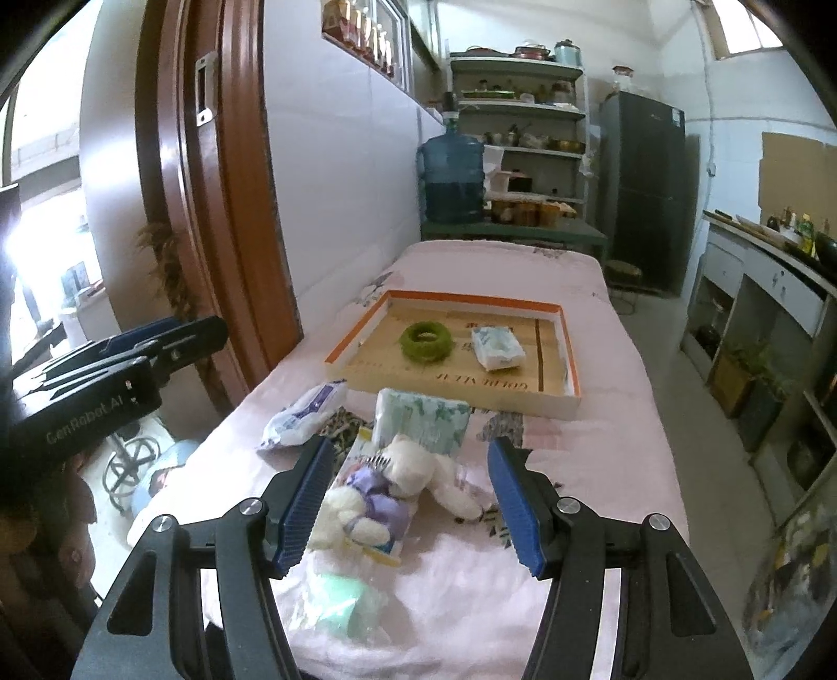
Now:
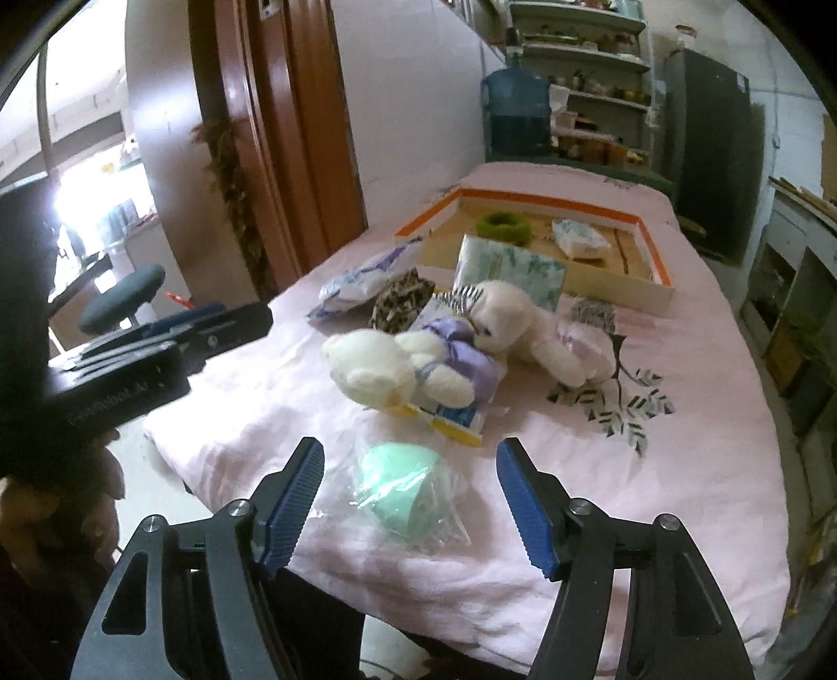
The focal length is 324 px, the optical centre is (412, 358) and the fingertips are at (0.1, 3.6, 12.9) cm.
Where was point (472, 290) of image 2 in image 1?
[382, 458]
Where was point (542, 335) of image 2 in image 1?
[442, 484]
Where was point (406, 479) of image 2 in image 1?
[345, 595]
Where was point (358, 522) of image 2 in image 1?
[316, 626]
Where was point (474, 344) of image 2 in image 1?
[389, 493]
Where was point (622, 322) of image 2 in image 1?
[530, 434]
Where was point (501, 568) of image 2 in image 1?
[418, 652]
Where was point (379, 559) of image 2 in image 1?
[333, 649]
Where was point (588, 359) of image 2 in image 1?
[483, 496]
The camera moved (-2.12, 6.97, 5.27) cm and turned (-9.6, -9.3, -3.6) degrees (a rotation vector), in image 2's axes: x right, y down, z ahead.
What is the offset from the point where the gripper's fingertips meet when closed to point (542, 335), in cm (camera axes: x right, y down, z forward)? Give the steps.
In image 1: (442, 484)
Lens distortion: too large to triangulate
Depth by eye ≈ 17.5 cm
Right of the camera ≈ 7.4 cm
Down from the camera ≈ -1.3 cm
Offset = (right, down, depth) - fingertips = (7.4, -1.3, 17.5) - (0.1, 3.6, 12.9) = (7.3, -4.9, 4.6) cm
Between the fingers? no
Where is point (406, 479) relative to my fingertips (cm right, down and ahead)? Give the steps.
In image 1: (345, 595)
Lens distortion: too large to triangulate
Depth by eye ≈ 12.4 cm
Right of the camera ≈ -0.3 cm
Down from the camera ≈ 4.9 cm
Offset = (right, down, depth) - fingertips = (-0.3, 4.9, 12.4) - (0.1, 3.6, 12.9) = (-0.4, 1.3, -0.5) cm
Between the fingers? maybe
